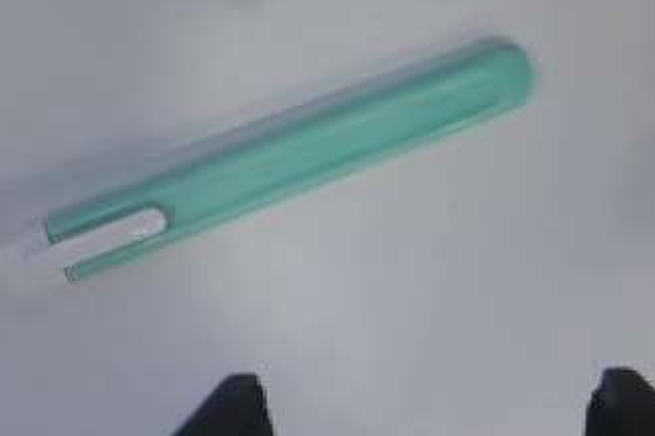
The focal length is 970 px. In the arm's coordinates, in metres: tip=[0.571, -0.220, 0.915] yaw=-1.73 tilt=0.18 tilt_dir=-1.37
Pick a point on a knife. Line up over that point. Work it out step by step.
Knife: pixel (273, 160)
Spot straight below the gripper: (330, 132)
Offset right in the image ≈ -0.013 m
Offset up in the image ≈ -0.005 m
Image right, in the arm's axes = (cos(yaw), sin(yaw)) = (cos(-1.73), sin(-1.73)) = (-0.159, -0.987)
Image up, in the arm's axes = (-sin(yaw), cos(yaw)) = (0.987, -0.159)
Move = offset right × image right + offset up × image up = -0.013 × (-0.159, -0.987) + (-0.005) × (0.987, -0.159) = (-0.003, 0.014) m
New position = tip + move = (0.571, -0.220) + (-0.003, 0.014) = (0.568, -0.206) m
Distance to move = √((-0.003)² + 0.014²) = 0.014 m
Lined up already (within 0.02 m)? 0.014 < 0.02, so yes
